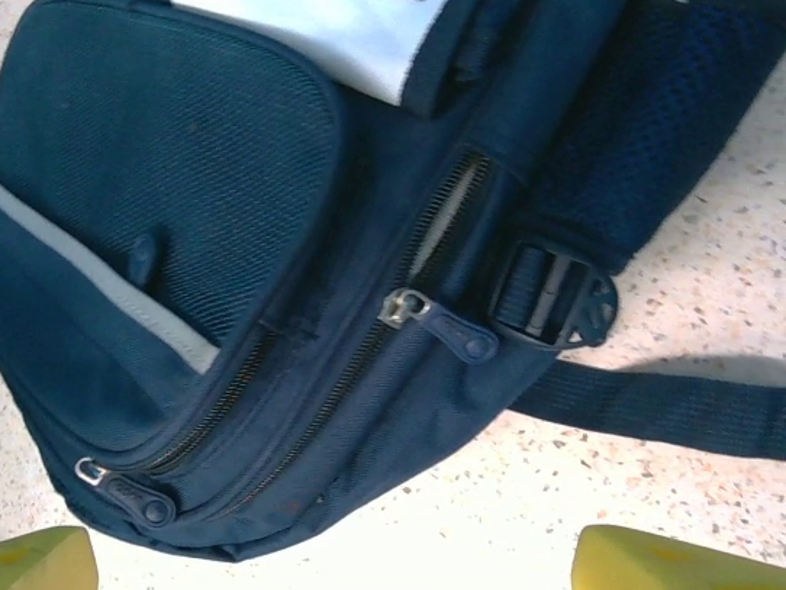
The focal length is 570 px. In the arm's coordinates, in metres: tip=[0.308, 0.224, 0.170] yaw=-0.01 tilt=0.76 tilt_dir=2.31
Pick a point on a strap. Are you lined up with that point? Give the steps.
Strap: pixel (714, 416)
Where the gripper would land if it went straight down: (549, 451)
Offset right in the picture ≈ 0.055 m
Offset up in the picture ≈ 0.016 m
Picture right, in the arm's axes = (cos(yaw), sin(yaw)) = (cos(-0.01), sin(-0.01)) = (1.000, -0.010)
Picture up, in the arm's axes = (-sin(yaw), cos(yaw)) = (0.010, 1.000)
Move = offset right · picture right + offset up · picture up = 0.055 · (1.000, -0.010) + 0.016 · (0.010, 1.000) = (0.055, 0.015) m
Goal = tip + move = (0.308, 0.224) + (0.055, 0.015) = (0.363, 0.239) m
Length of the move = √(0.055² + 0.015²) = 0.057 m
Lined up (within 0.02 m)? 0.057 ≥ 0.02, so no
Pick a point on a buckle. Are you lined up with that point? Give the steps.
Buckle: pixel (572, 315)
Where the gripper would land if it went straight down: (549, 451)
Offset right in the picture ≈ 0.021 m
Offset up in the picture ≈ 0.047 m
Picture right, in the arm's axes = (cos(yaw), sin(yaw)) = (cos(-0.01), sin(-0.01)) = (1.000, -0.010)
Picture up, in the arm's axes = (-sin(yaw), cos(yaw)) = (0.010, 1.000)
Move = offset right · picture right + offset up · picture up = 0.021 · (1.000, -0.010) + 0.047 · (0.010, 1.000) = (0.021, 0.047) m
Goal = tip + move = (0.308, 0.224) + (0.021, 0.047) = (0.329, 0.271) m
Length of the move = √(0.021² + 0.047²) = 0.051 m
Lined up (within 0.02 m)? 0.051 ≥ 0.02, so no
